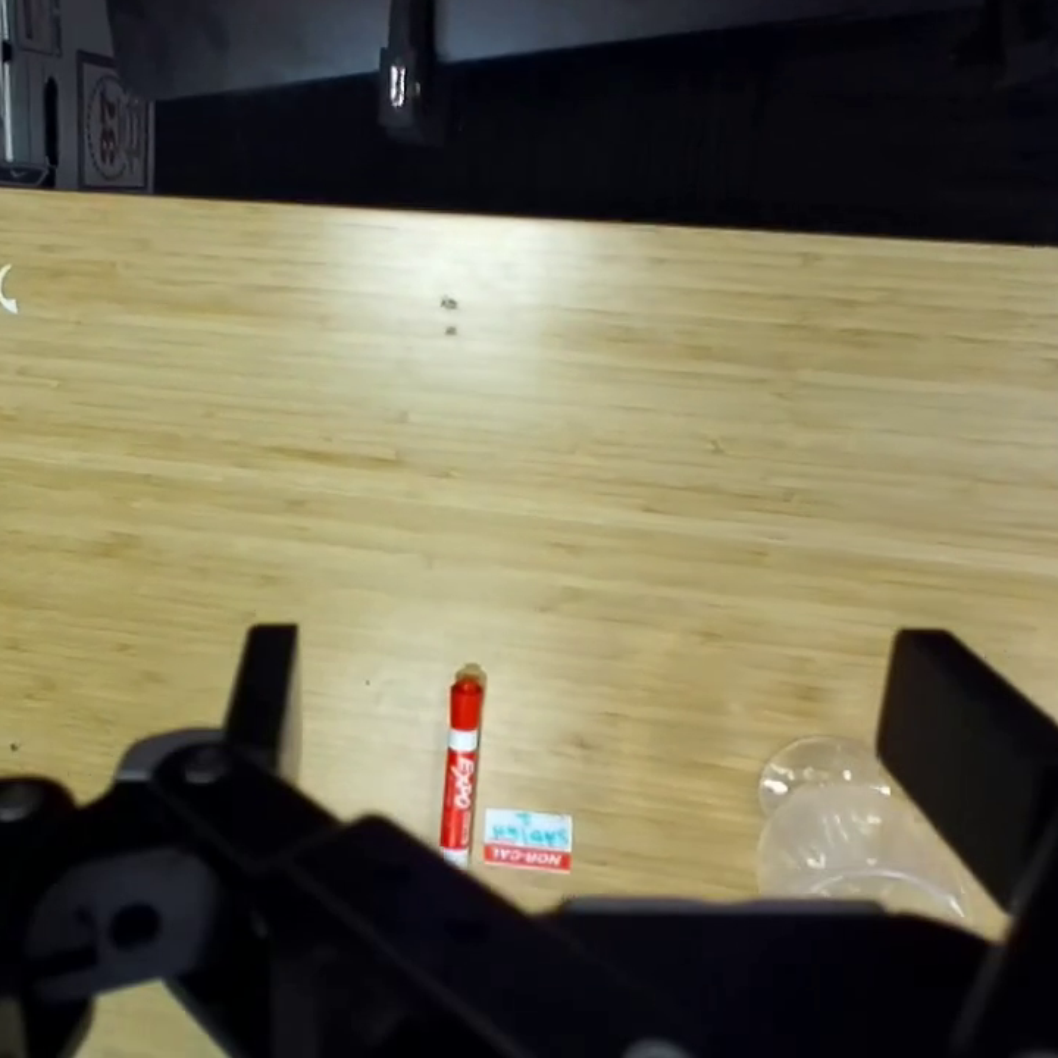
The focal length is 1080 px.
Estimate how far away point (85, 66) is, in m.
1.136
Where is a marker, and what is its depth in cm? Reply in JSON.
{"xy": [462, 779], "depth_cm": 61.4}
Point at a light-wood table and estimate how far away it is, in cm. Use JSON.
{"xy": [485, 485], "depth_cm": 58.0}
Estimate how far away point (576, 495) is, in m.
0.570
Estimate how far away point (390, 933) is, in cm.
8.4
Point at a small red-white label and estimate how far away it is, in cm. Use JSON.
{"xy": [528, 841], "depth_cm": 63.8}
